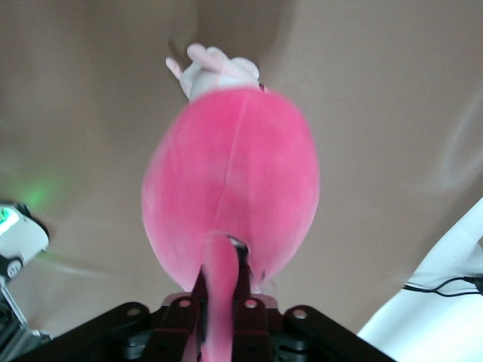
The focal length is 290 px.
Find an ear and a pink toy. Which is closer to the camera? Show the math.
Ear: at (171, 64), depth ≈ 45.0 cm
Pink toy: at (232, 173), depth ≈ 16.7 cm
Depths: 16.7 < 45.0
Closer: pink toy
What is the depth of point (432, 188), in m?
0.54
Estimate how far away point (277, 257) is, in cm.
17.1
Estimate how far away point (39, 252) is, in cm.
81.3
